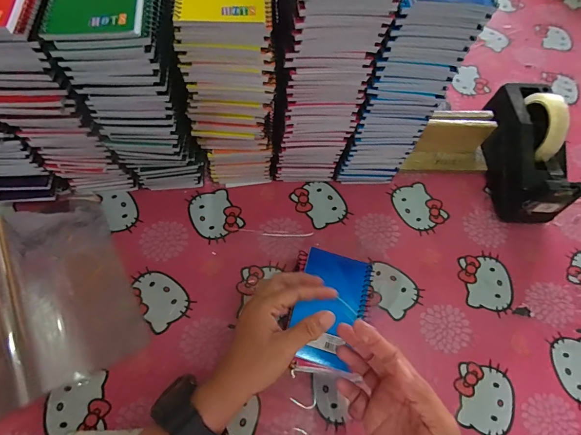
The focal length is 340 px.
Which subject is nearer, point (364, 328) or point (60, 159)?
point (364, 328)

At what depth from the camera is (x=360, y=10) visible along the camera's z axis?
30.1 centimetres

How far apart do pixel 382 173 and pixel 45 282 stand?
0.518 meters

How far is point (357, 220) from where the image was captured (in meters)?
0.527

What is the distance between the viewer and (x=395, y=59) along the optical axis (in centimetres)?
36.8

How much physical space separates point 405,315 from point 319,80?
1.078ft

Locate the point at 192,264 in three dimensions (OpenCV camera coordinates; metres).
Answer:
(-0.141, 0.068, 0.478)

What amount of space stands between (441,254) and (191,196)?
0.388m

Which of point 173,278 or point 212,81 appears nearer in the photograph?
point 212,81

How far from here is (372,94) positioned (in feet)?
1.315

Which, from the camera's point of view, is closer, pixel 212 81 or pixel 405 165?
pixel 212 81

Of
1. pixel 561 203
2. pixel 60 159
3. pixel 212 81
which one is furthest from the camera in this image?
pixel 561 203

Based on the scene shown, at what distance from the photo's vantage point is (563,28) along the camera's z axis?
0.769m

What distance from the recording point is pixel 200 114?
39.2cm

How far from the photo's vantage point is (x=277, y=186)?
0.539 m

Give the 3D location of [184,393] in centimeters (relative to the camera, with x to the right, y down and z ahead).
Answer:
(-8.7, 14.4, 27.3)

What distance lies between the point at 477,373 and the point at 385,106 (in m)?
0.362

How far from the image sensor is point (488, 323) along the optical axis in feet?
1.562

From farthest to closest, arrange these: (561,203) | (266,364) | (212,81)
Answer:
(561,203), (212,81), (266,364)

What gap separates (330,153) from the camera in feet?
1.580

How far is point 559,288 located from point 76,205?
2.386 ft

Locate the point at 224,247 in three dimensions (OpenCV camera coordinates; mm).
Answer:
(-97, 44, 493)

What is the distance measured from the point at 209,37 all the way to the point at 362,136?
0.235m
